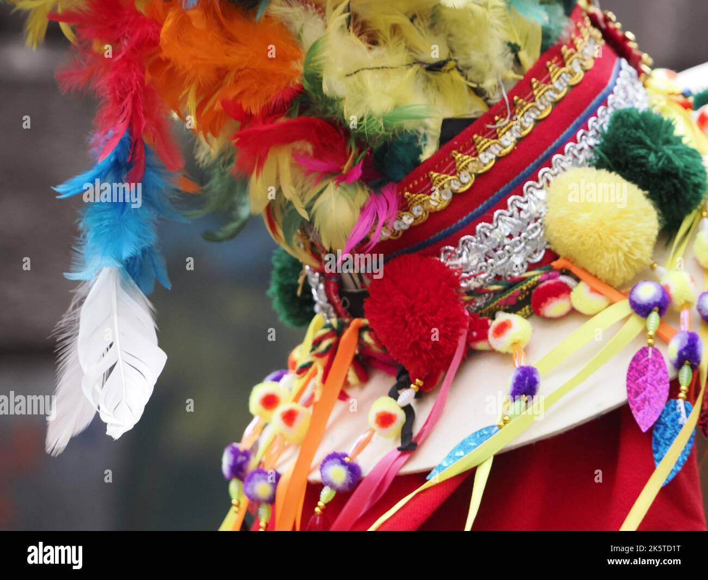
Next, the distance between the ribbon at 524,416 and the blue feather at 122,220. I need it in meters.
0.228

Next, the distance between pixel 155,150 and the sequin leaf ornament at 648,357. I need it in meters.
0.274

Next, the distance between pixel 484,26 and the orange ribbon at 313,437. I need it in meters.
0.235

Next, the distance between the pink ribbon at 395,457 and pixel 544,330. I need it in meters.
0.102

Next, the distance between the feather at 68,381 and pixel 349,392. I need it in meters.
0.158

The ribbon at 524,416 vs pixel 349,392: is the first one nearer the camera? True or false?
true

